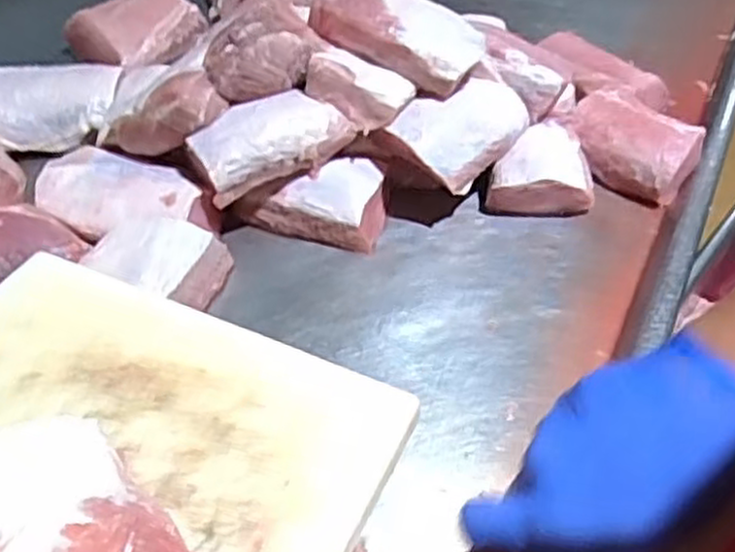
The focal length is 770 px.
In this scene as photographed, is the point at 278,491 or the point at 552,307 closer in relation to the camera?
the point at 278,491

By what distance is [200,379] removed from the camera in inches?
19.51

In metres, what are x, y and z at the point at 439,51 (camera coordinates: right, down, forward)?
(0.078, -0.239, 0.829)

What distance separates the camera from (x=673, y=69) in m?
1.14

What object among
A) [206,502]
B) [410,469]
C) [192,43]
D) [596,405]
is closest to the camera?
[596,405]

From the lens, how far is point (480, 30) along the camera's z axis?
2.962ft

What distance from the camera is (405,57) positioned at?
83.3cm

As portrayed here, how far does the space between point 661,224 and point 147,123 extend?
1.938ft

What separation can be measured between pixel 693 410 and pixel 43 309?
426 mm

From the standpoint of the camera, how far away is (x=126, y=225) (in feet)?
2.59

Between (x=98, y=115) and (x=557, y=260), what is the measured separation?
56.4 cm

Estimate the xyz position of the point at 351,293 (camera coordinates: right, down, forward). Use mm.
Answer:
(-15, 18, 794)

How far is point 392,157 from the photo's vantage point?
87.1 cm

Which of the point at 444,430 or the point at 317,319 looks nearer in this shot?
the point at 444,430

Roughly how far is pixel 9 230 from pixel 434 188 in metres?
0.45

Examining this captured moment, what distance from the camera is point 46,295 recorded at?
0.55 meters

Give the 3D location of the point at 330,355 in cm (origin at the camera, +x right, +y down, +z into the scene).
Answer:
(-3.5, 7.6, 74.2)

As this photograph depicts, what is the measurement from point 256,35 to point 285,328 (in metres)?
0.32

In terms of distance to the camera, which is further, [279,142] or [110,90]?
[110,90]

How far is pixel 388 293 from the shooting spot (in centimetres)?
79.8

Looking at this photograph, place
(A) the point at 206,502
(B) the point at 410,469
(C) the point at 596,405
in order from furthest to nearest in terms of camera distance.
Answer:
1. (B) the point at 410,469
2. (A) the point at 206,502
3. (C) the point at 596,405

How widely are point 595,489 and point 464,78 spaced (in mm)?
629

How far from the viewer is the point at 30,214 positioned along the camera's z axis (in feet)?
2.64
